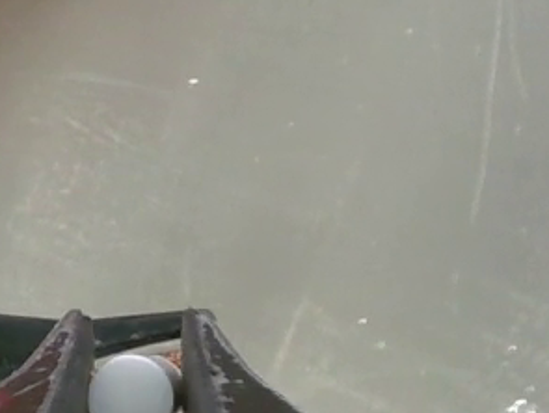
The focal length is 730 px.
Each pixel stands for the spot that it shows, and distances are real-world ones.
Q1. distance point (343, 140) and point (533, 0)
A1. 12.1 centimetres.

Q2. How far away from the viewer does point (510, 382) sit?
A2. 40.8 centimetres.

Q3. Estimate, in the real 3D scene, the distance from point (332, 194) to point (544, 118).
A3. 11.6 centimetres.

